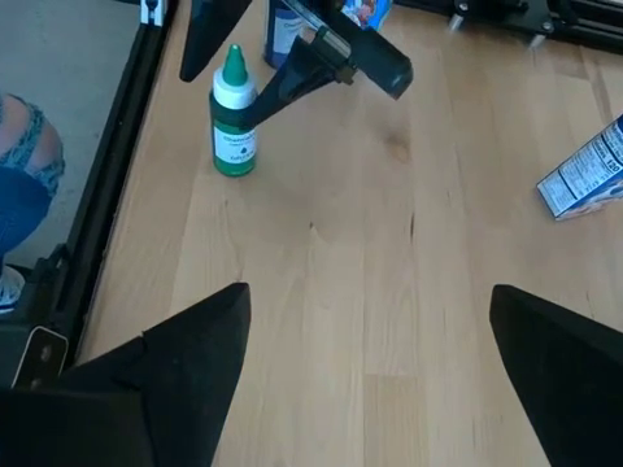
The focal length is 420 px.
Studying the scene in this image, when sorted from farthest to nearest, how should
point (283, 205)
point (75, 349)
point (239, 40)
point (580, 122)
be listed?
point (580, 122) → point (239, 40) → point (283, 205) → point (75, 349)

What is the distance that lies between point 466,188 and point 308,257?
6.63 inches

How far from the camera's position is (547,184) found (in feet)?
1.256

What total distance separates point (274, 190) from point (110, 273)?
0.137 m

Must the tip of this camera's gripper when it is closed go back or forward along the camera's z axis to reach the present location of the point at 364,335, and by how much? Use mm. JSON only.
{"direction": "forward", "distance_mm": 206}

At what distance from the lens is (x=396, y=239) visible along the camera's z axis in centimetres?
35.2

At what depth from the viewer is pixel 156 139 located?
357mm

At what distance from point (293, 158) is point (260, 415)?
20.7 cm

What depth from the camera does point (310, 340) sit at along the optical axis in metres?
0.307

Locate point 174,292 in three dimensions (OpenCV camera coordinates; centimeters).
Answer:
(-9.7, 4.2, 30.7)

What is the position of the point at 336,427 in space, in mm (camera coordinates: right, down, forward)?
(18, 132, 285)

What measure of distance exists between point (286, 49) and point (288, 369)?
0.920 feet

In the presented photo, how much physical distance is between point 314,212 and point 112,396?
298 mm

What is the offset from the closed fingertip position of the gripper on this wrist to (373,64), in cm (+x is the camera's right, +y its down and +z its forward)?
(1.7, -11.1, 12.0)

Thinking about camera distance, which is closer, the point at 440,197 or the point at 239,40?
the point at 440,197

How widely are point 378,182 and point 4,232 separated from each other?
25.53 inches

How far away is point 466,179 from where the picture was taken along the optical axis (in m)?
0.391

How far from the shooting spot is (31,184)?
2.182 feet

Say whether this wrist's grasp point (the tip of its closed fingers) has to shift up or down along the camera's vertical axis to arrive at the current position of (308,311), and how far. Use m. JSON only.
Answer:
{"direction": "down", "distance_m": 0.040}

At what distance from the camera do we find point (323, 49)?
9.56 inches

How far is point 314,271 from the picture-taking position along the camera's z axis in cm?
32.9

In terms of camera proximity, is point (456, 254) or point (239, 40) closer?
point (456, 254)

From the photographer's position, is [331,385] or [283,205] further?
[283,205]

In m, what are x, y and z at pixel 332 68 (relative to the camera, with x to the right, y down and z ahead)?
(0.013, -0.097, 0.246)

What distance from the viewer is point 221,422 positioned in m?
0.089

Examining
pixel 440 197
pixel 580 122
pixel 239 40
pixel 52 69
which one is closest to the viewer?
pixel 440 197

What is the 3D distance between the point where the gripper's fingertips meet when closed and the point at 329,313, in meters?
0.213
